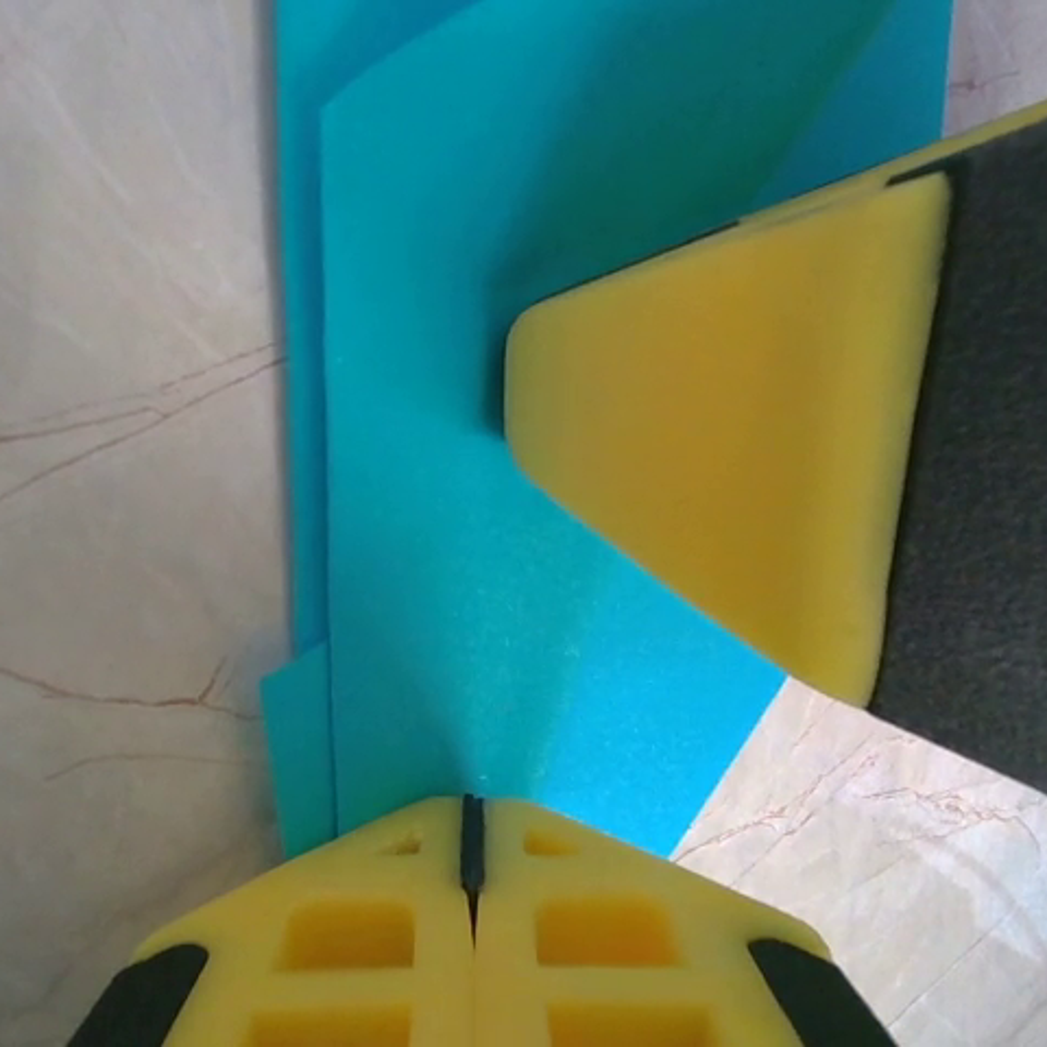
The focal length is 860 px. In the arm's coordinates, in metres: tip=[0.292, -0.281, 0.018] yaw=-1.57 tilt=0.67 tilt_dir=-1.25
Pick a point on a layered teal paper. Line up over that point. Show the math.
Layered teal paper: at (528, 147)
Going straight down, the gripper lands at: (455, 837)
Offset right in the picture ≈ 0.007 m
Offset up in the picture ≈ 0.071 m
Picture right, in the arm's axes = (cos(yaw), sin(yaw)) = (cos(-1.57), sin(-1.57)) = (0.001, -1.000)
Picture up, in the arm's axes = (-sin(yaw), cos(yaw)) = (1.000, 0.001)
Move = offset right × picture right + offset up × picture up = 0.007 × (0.001, -1.000) + 0.071 × (1.000, 0.001) = (0.071, -0.007) m
Target = tip + move = (0.292, -0.281) + (0.071, -0.007) = (0.363, -0.288) m
Length of the move = √(0.071² + (-0.007)²) = 0.071 m
Already lined up (within 0.02 m)? 0.071 ≥ 0.02, so no
